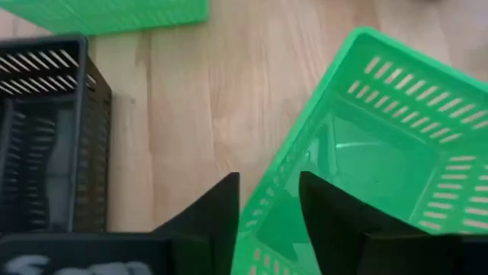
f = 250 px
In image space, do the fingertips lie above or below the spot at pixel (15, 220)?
above

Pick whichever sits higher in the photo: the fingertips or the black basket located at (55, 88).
the black basket located at (55, 88)

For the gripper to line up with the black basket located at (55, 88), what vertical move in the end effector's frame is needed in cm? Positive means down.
-2.7

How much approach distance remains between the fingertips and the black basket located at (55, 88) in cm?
8.7

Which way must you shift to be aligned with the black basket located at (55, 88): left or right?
left

